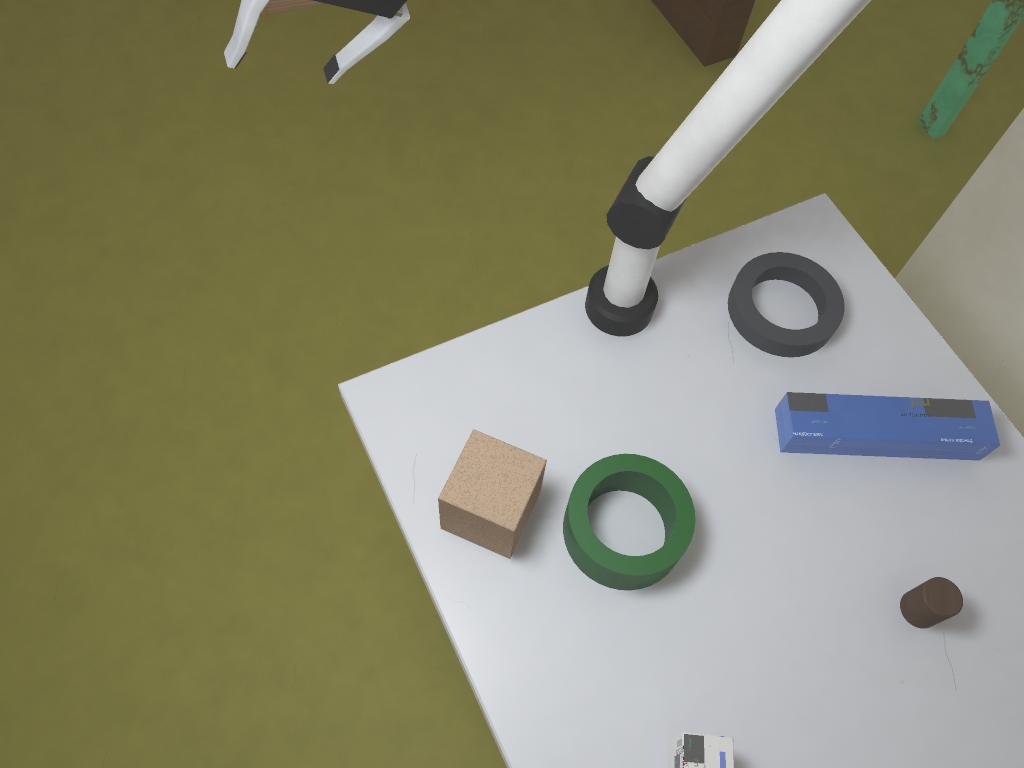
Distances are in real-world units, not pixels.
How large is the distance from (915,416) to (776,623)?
23.6 cm

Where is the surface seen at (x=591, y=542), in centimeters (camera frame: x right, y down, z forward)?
(6.6, 13.2, 73.4)

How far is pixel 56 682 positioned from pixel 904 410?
1429mm

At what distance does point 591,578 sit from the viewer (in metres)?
0.766

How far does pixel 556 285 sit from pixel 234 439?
29.67 inches

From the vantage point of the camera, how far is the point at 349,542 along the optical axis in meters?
1.649

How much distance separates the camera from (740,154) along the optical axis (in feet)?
7.034

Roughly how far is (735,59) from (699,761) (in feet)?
1.653

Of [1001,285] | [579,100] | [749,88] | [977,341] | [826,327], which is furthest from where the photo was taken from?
[579,100]

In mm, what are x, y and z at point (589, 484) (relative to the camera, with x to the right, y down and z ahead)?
(67, 87, 758)

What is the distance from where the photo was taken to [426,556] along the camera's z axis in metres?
0.771

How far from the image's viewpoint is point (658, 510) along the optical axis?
2.617ft

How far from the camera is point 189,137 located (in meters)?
2.089

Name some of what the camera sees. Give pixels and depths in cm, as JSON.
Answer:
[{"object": "cylinder", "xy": [931, 602], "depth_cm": 72.5}]

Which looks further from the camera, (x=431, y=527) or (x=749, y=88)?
(x=431, y=527)

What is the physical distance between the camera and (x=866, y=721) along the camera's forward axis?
72.3 cm

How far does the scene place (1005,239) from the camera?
1.165m

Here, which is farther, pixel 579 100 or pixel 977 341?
pixel 579 100
